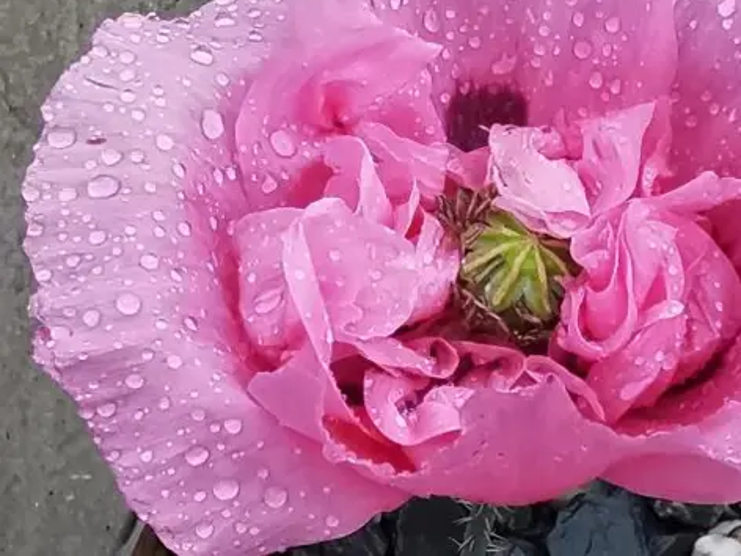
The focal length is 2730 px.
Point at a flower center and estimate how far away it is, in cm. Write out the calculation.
Pixel: (506, 270)
Opposite edges: (460, 189), (545, 341)
Size in pixels = √((545 − 460)² + (341 − 189)²) = 174 px
Physical size ≈ 2.0 cm
Distance = focal length × physical size ÷ size in pixels = 2730 × 2.0 ÷ 174 = 31.4 cm
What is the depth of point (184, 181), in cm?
30.8
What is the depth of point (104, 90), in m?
0.31
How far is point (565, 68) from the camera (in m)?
0.33
